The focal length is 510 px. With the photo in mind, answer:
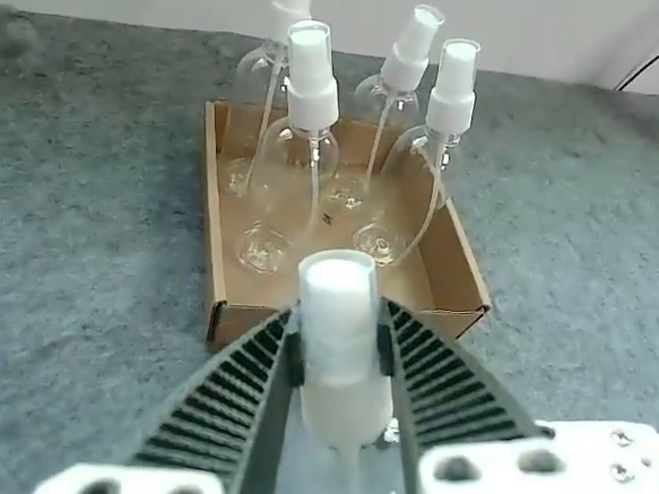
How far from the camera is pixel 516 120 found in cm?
46.1

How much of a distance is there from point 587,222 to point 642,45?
12.49 inches

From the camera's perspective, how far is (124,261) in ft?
0.921

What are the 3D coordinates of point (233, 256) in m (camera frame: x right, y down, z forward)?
(-0.059, 0.006, 0.313)

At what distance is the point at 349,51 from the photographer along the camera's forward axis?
502 mm

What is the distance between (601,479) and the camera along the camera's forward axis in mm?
73

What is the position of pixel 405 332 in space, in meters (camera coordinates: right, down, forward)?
(0.018, 0.020, 0.119)

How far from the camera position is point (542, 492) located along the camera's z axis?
0.233 feet

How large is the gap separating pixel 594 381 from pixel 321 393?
25.5cm

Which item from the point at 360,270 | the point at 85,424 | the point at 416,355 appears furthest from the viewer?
the point at 85,424

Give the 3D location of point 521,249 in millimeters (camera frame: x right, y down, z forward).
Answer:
(139, 2, 368)

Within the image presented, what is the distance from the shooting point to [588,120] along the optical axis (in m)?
0.495

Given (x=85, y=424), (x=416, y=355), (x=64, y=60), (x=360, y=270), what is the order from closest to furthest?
1. (x=416, y=355)
2. (x=360, y=270)
3. (x=85, y=424)
4. (x=64, y=60)

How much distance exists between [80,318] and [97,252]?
0.128 feet

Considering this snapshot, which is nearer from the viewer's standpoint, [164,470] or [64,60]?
[164,470]

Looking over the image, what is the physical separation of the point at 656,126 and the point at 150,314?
0.526 m

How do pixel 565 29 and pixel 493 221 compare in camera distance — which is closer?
pixel 493 221

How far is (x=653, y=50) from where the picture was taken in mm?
589

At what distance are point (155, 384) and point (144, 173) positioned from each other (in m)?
0.136

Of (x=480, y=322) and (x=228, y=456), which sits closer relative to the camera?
(x=228, y=456)

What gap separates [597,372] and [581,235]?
0.382 feet

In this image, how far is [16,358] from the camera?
0.239 metres

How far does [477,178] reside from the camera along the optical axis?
0.402 metres
